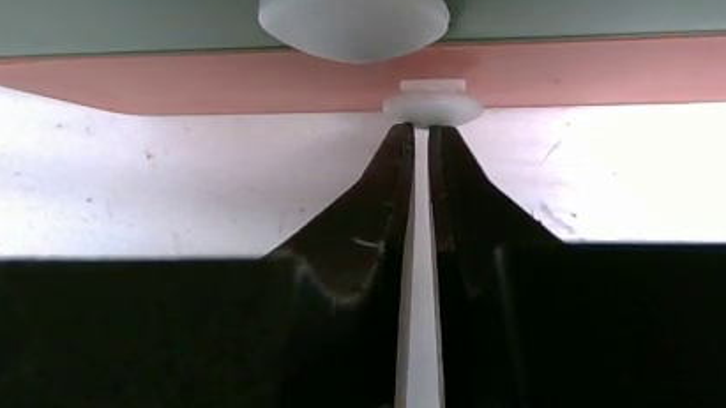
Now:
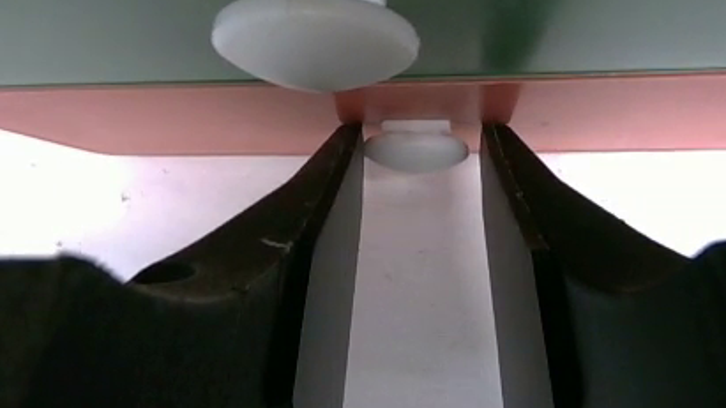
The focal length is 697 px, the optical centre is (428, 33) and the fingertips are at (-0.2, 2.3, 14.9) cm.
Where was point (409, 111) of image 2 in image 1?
[426, 71]
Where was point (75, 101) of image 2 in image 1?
[109, 68]
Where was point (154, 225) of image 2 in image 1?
[179, 181]
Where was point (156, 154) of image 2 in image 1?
[181, 114]
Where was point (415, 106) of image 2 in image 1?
[433, 67]
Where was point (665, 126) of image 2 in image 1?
[671, 82]
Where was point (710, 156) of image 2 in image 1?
[713, 108]
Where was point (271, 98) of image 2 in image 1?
[300, 63]
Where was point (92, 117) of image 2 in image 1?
[124, 82]
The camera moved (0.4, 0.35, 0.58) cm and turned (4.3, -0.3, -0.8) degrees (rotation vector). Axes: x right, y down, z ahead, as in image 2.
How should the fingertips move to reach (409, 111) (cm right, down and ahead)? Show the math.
Match in image 1: (426, 71)
Lens distortion: small
Corrected for the turn = (426, 71) rotated by (-4.3, 0.3, 0.8) degrees = (429, 124)
Disparity in x = 429 - 409 = 20 px
Pixels from centre = 429 - 428 = 1 px
Depth = (focal length · move right - pixels from centre · move ahead) / disparity = (697 · 0.4 - 1 · 0.58) / 20 = (278.8 - 0.58) / 20 = 278.22 / 20 = 13.9 cm
Right of the camera = (x - centre x) · depth / focal length = (409 - 428) · 13.9 / 697 = -0.4 cm
Down from the camera = (y - centre y) · depth / focal length = (111 - 33) · 13.9 / 697 = 1.6 cm
Offset = (right, down, depth) - fingertips = (-0.4, 1.6, 13.9) - (-0.2, 2.3, 14.9) = (-0.2, -0.7, -1.0) cm
Between the fingers? maybe
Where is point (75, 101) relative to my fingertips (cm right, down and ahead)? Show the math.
Match in image 1: (109, 68)
Lens distortion: small
Corrected for the turn = (109, 68) rotated by (-4.3, 0.3, 0.8) degrees = (111, 116)
Disparity in x = 111 - 75 = 36 px
Pixels from centre = 111 - 428 = -317 px
Depth = (focal length · move right - pixels from centre · move ahead) / disparity = (697 · 0.4 - (-317) · 0.58) / 36 = (278.8 - (-183.86)) / 36 = 462.66 / 36 = 12.9 cm
Right of the camera = (x - centre x) · depth / focal length = (75 - 428) · 12.9 / 697 = -6.5 cm
Down from the camera = (y - centre y) · depth / focal length = (101 - 33) · 12.9 / 697 = 1.3 cm
Offset = (right, down, depth) - fingertips = (-6.5, 1.3, 12.9) - (-0.2, 2.3, 14.9) = (-6.3, -1.0, -2.0) cm
Between the fingers? no
